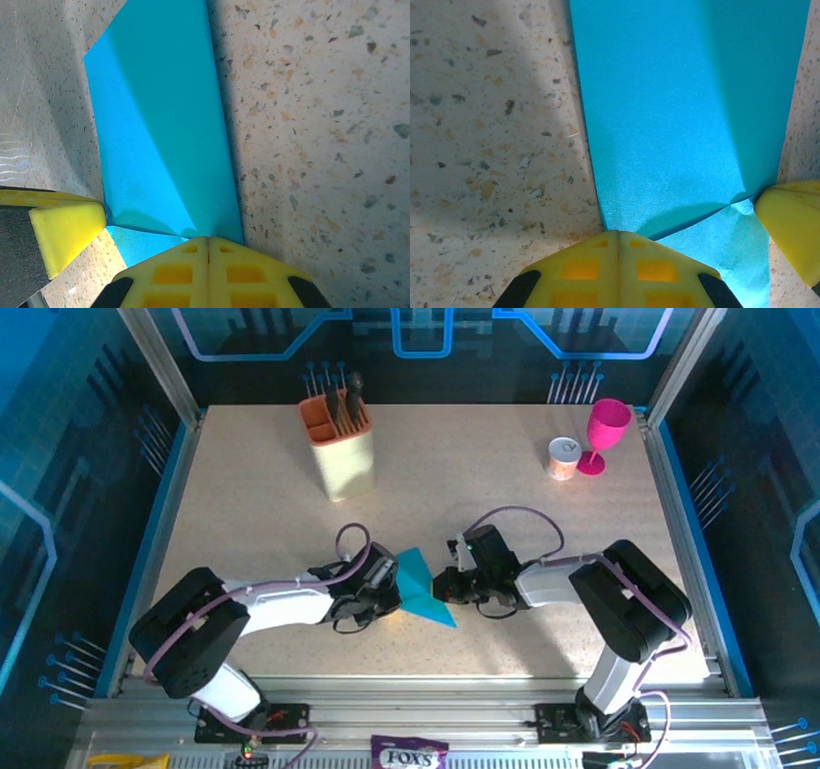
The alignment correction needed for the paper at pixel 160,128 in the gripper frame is 22 mm left and 33 mm up.
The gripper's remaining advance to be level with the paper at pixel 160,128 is 39 mm.
